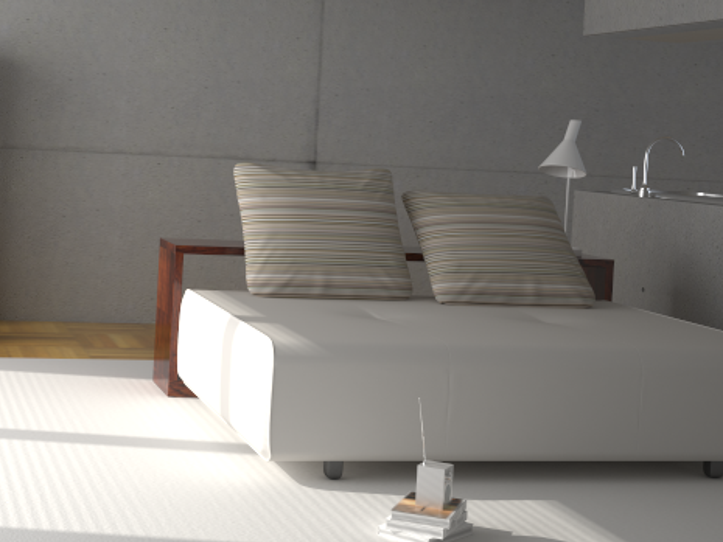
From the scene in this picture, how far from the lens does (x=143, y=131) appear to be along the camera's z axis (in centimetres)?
866

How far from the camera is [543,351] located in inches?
209

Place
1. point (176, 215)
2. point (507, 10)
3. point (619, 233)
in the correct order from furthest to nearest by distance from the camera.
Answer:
1. point (507, 10)
2. point (176, 215)
3. point (619, 233)

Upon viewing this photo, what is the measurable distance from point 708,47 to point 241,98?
11.1 feet

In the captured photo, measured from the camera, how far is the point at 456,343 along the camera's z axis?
5.22m

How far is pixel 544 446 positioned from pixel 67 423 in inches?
76.9

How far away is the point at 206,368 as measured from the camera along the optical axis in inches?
229

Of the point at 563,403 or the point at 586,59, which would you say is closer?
the point at 563,403

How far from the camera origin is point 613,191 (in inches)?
334

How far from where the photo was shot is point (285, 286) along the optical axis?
20.4 ft

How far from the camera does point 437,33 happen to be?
9.24 meters

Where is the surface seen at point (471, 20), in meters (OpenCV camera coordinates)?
(0.74, -1.69, 9.31)

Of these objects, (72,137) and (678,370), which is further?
(72,137)

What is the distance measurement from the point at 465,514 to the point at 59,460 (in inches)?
60.5

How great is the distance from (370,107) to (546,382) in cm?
419

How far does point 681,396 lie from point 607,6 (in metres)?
3.52

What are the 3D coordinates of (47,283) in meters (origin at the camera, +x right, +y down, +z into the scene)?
(-1.98, 0.09, 8.58)

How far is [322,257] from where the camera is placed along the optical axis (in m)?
6.30

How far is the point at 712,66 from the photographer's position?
9920 millimetres

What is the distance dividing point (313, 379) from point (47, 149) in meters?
4.10

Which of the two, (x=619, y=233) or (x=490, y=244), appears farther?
(x=619, y=233)

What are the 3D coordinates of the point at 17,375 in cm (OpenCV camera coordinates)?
(-170, 52, 672)

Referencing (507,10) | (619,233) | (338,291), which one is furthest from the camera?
(507,10)
